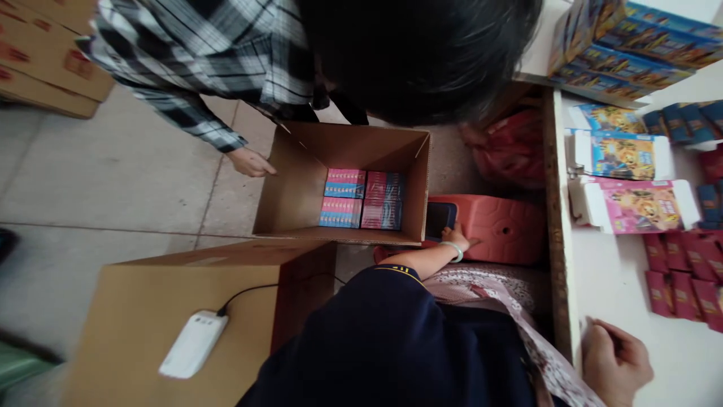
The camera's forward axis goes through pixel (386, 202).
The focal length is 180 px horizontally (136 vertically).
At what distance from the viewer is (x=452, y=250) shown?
44.2cm

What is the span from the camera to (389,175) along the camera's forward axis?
37.98 inches

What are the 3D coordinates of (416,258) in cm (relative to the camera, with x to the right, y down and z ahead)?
(5.7, 14.2, 34.2)

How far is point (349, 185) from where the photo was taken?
0.918 m

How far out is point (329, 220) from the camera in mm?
909

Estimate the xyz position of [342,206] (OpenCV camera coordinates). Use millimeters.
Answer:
(-219, 31, 915)

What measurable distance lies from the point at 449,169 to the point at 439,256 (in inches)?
35.13

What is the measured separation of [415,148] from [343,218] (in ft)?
1.821

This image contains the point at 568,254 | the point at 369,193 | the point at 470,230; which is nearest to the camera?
the point at 568,254

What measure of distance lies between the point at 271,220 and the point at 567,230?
679 mm

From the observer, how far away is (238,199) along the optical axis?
1.116 metres

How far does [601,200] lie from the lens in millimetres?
311

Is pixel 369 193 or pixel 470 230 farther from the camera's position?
pixel 369 193

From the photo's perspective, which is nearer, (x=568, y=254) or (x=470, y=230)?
(x=568, y=254)

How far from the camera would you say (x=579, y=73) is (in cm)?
31.5

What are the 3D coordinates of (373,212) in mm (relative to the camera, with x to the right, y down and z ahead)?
(-65, 74, 911)

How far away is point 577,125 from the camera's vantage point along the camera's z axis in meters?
0.382

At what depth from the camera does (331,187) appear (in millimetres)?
919

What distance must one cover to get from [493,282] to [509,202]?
33.3 centimetres

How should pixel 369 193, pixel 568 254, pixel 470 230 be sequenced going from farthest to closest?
pixel 369 193
pixel 470 230
pixel 568 254

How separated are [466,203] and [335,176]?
65.3 centimetres

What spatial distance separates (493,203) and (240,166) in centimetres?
69.7
